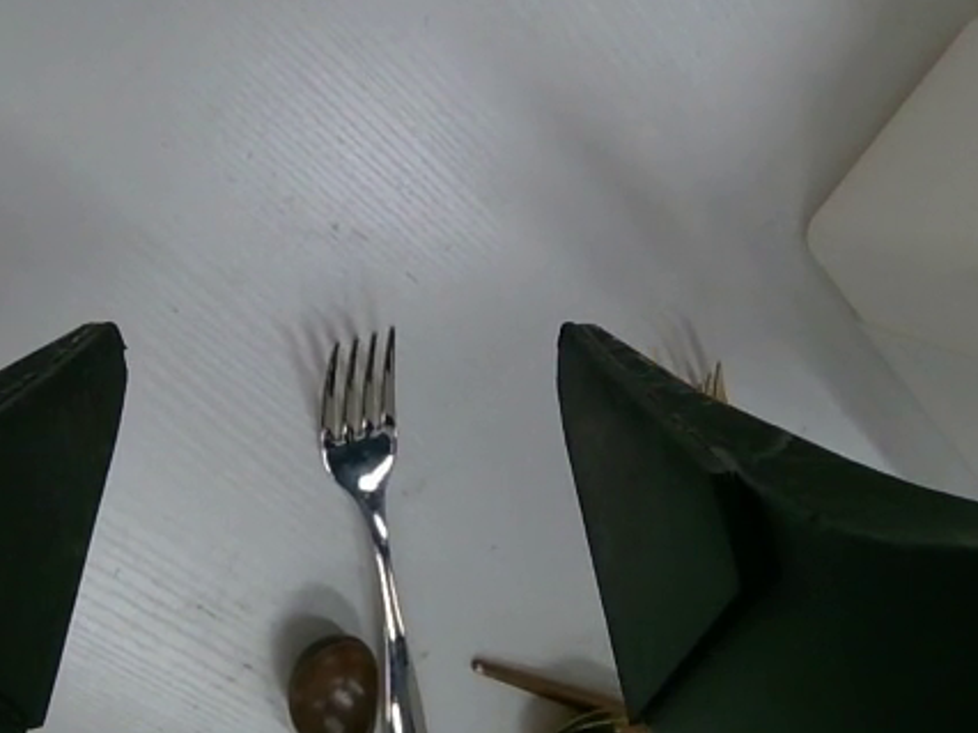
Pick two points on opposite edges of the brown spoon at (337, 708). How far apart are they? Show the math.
Real size: about 2.9 cm
Endpoints: (290, 708), (377, 708)
Size in pixels = 377 - 290 = 87 px
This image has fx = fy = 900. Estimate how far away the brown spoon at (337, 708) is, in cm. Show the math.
Depth = focal length * real size / size in pixels = 900 * 2.9 / 87 = 30.0 cm
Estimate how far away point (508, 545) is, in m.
0.328
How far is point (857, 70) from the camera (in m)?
0.355
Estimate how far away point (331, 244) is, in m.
0.285
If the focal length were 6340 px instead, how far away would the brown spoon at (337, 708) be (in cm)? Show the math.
Depth = focal length * real size / size in pixels = 6340 * 2.9 / 87 = 211.3 cm
